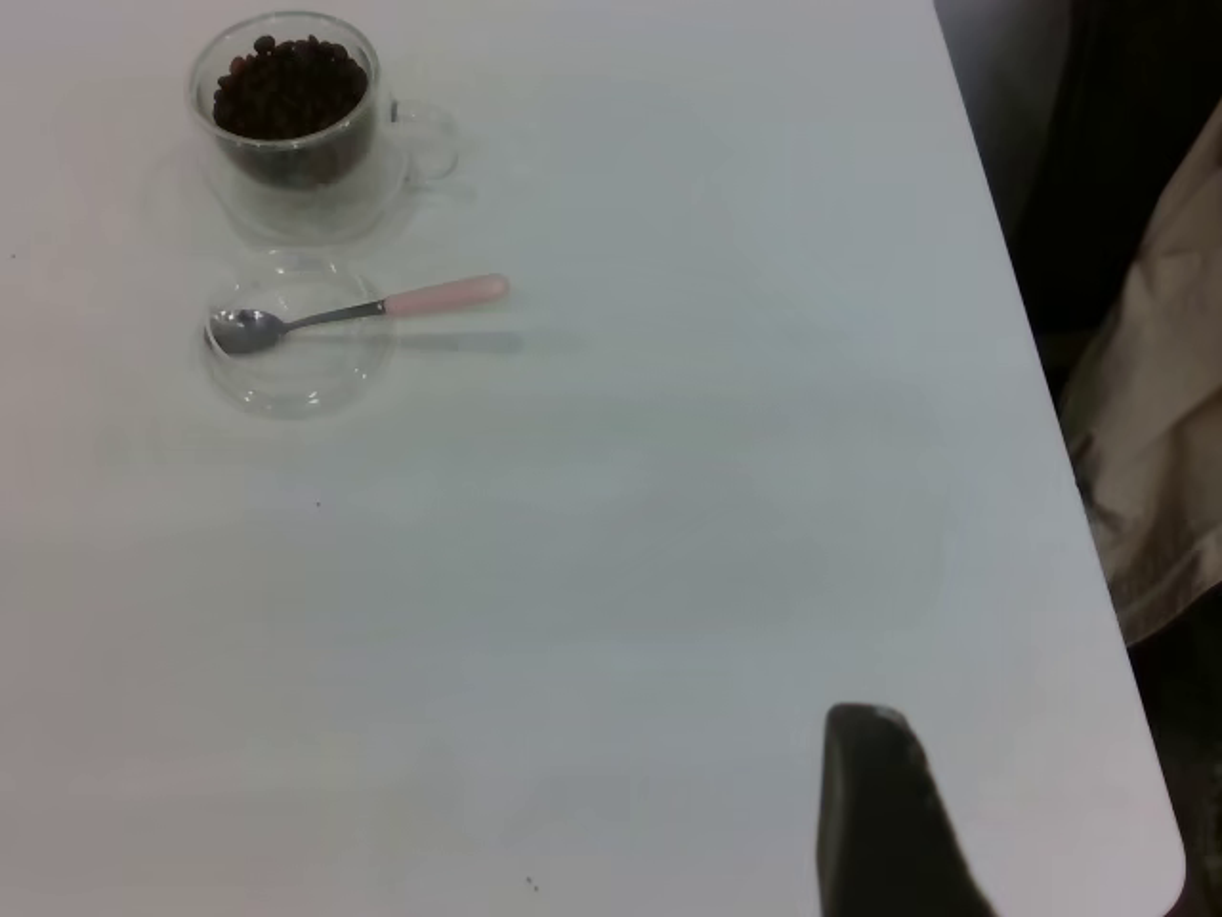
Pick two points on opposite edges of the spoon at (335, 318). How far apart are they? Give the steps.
Real size ≈ 13.8 cm
Edges: (211, 335), (501, 297)
Size in pixels = sqrt((501 - 211)^2 + (335 - 297)^2) = 292 px
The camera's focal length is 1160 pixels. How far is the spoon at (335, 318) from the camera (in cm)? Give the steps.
Distance from the camera = focal length * real size / size in pixels = 1160 * 13.8 / 292 = 54.8 cm
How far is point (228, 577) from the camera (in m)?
0.496
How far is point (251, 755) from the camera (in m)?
0.461
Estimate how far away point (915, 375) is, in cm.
55.3
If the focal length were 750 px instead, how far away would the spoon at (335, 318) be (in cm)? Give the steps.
Distance from the camera = focal length * real size / size in pixels = 750 * 13.8 / 292 = 35.4 cm
